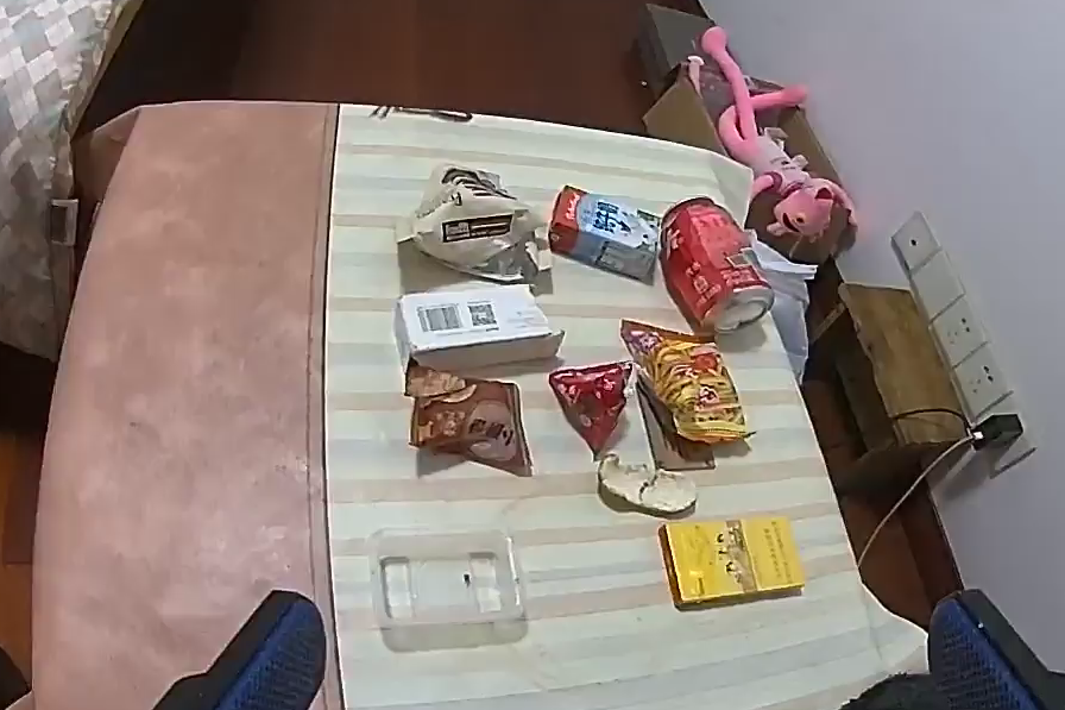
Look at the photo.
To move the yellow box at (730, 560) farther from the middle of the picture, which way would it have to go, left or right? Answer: Right
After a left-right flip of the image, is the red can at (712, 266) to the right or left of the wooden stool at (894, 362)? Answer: Right
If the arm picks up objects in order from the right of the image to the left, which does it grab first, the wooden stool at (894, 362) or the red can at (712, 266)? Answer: The wooden stool
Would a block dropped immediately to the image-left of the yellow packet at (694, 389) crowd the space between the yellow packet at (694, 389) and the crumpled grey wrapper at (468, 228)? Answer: Yes
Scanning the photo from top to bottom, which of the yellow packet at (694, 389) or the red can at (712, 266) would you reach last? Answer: The yellow packet
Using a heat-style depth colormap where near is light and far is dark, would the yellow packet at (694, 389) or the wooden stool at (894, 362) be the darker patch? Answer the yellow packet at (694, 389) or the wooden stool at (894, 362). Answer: The wooden stool
